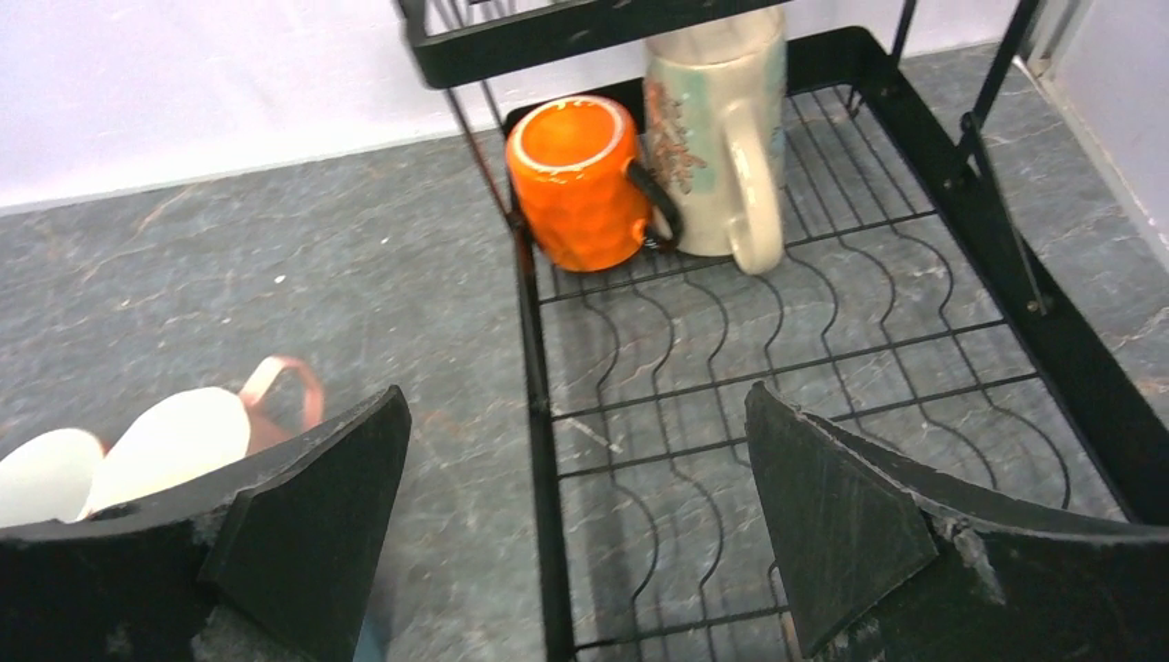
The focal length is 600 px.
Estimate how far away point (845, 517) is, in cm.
9.3
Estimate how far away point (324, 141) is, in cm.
60.0
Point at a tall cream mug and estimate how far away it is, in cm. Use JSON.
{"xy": [716, 75], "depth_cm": 30.0}
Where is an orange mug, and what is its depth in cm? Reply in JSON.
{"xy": [590, 193], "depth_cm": 36.3}
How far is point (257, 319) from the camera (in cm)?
49.6
